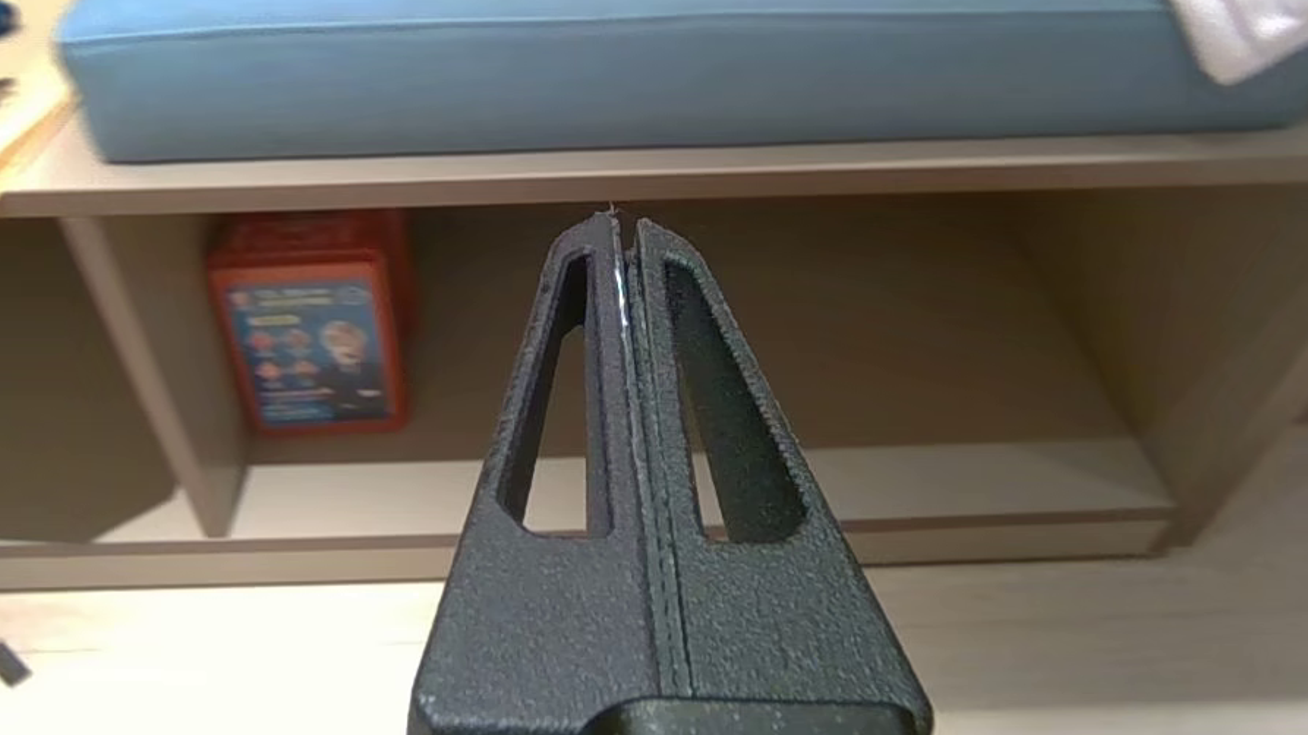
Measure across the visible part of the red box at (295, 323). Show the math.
Real size ≈ 14.1 cm
Edge pixels: (220, 326), (397, 321)
Size in the image = √((397 - 220)² + (326 - 321)²) = 177 px
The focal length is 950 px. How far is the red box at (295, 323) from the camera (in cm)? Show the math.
Distance from the camera = focal length × real size / size in the image = 950 × 14.1 / 177 = 75.7 cm
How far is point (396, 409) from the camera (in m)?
0.835
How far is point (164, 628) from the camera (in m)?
0.794
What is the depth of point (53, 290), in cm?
97.6
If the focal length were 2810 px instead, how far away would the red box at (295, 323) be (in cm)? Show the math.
Distance from the camera = focal length × real size / size in the image = 2810 × 14.1 / 177 = 223.8 cm
